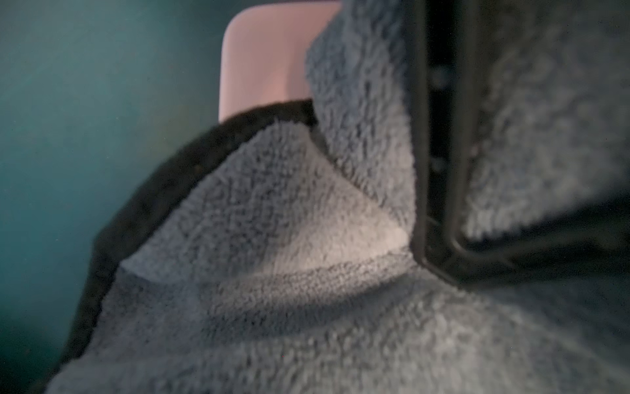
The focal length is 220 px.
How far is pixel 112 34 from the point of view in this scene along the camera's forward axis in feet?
0.371

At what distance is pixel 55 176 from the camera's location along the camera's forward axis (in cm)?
11.0

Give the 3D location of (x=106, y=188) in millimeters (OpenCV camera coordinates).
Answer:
(-102, -5, 108)

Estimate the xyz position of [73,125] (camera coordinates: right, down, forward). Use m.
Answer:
(-0.121, -0.035, 0.111)

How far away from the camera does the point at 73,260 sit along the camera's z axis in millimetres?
107

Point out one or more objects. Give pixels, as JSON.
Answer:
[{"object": "cloth", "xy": [307, 307]}, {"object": "pink eyeglass case", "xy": [266, 57]}]

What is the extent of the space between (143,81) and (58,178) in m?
0.062

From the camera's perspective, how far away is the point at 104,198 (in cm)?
10.8

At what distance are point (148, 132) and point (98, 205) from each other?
0.135ft

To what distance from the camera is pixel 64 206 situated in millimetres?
109

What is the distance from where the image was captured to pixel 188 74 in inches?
4.32

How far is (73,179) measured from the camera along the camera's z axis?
0.109 m

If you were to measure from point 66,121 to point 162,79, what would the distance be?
0.053m

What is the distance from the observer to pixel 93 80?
0.112m
